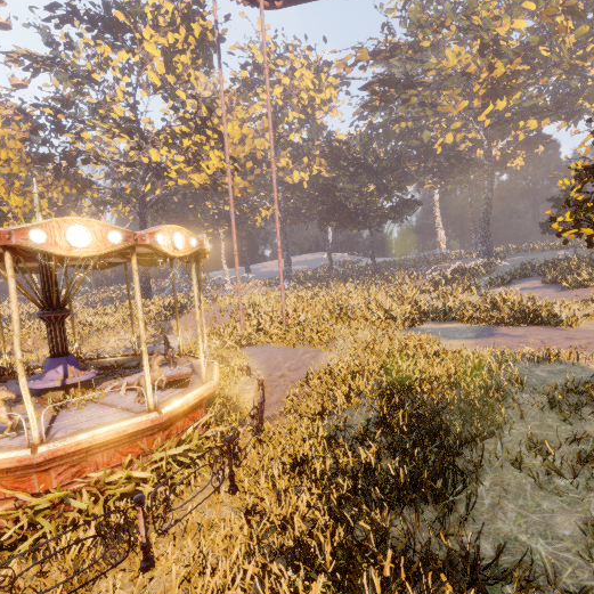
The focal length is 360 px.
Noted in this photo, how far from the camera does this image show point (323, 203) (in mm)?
44872

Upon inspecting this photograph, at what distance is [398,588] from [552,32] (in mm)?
37633

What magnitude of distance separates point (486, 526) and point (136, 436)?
6241 millimetres

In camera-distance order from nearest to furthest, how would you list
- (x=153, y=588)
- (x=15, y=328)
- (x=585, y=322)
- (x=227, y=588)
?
1. (x=227, y=588)
2. (x=153, y=588)
3. (x=15, y=328)
4. (x=585, y=322)

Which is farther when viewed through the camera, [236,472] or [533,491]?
[236,472]

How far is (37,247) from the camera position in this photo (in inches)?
234

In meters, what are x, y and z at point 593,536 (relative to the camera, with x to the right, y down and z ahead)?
(3.60, 2.91, 4.24)

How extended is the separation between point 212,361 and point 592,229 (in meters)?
10.7

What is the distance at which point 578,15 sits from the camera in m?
24.0

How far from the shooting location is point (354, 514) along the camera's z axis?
5.67 m

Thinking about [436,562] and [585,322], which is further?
[585,322]

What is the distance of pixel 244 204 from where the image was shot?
60.6m

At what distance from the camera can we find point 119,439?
687cm

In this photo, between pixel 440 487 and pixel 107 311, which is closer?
pixel 440 487

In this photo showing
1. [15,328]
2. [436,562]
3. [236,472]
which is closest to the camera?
[436,562]

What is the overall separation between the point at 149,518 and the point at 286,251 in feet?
184

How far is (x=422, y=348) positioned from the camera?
35.1 ft

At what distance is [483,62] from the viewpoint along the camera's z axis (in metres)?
32.1

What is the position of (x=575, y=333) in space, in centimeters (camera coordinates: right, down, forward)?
(954, 128, 1229)

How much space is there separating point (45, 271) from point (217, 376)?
495 cm

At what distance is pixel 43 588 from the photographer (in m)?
5.15

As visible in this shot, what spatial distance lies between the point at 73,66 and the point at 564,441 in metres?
41.8

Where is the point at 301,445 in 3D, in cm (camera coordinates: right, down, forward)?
(11, 344, 827)
